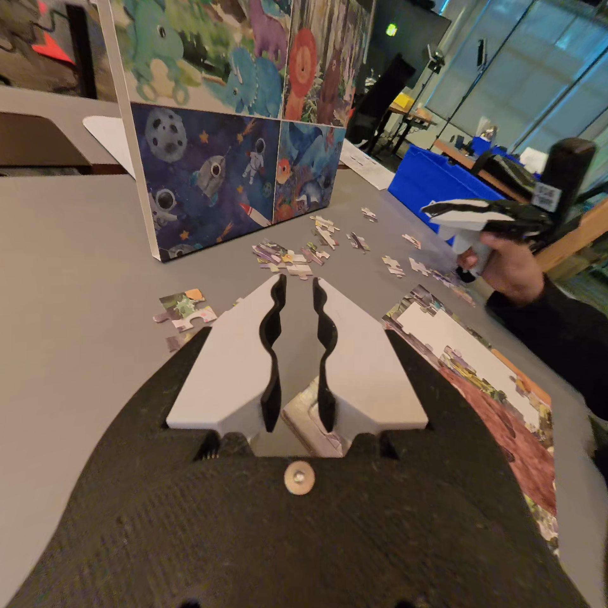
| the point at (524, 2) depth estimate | 421 cm. |
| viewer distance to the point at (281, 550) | 4 cm. |
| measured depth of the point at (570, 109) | 443 cm. |
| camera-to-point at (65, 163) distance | 25 cm. |
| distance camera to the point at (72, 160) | 26 cm. |
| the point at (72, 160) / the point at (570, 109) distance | 717 cm. |
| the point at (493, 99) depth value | 485 cm. |
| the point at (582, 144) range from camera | 29 cm. |
